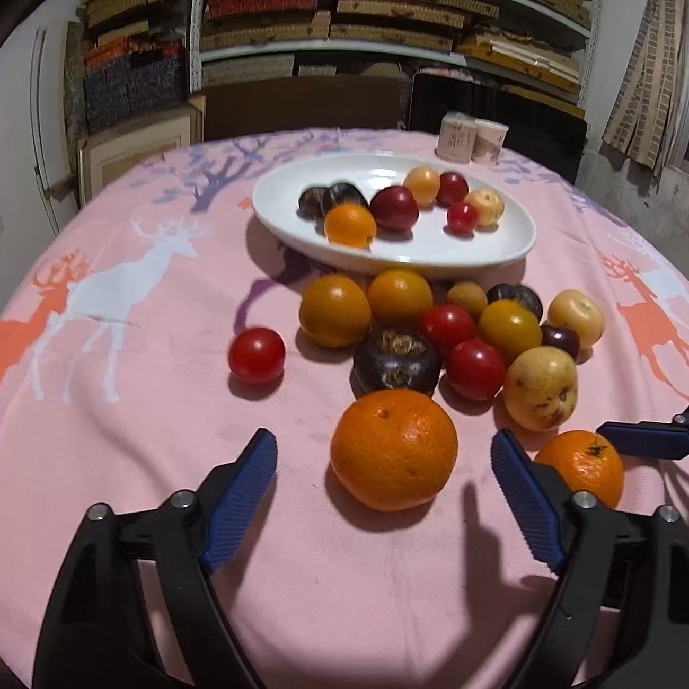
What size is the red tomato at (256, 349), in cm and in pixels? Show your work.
True size ~ 2.7 cm
Edge pixels: (256, 327), (256, 385)
Size in pixels = 385 - 327 = 58 px
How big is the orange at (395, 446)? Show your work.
True size ~ 4.3 cm
Edge pixels: (353, 495), (435, 402)
Size in pixels = sqrt((435 - 353)**2 + (495 - 402)**2) = 124 px
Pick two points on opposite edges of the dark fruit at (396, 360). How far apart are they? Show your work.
True size ~ 4.2 cm
Edge pixels: (353, 360), (441, 362)
Size in pixels = sqrt((441 - 353)**2 + (362 - 360)**2) = 88 px
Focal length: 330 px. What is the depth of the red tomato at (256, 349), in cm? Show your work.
Depth = focal length * true size / size in pixels = 330 * 2.7 / 58 = 15.4 cm
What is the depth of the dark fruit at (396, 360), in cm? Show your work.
Depth = focal length * true size / size in pixels = 330 * 4.2 / 88 = 15.8 cm
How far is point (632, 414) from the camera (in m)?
0.155
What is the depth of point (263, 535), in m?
0.106
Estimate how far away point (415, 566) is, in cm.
10.4
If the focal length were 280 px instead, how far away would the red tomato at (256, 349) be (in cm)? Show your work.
Depth = focal length * true size / size in pixels = 280 * 2.7 / 58 = 13.0 cm
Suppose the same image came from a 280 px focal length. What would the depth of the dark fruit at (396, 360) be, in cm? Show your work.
Depth = focal length * true size / size in pixels = 280 * 4.2 / 88 = 13.4 cm
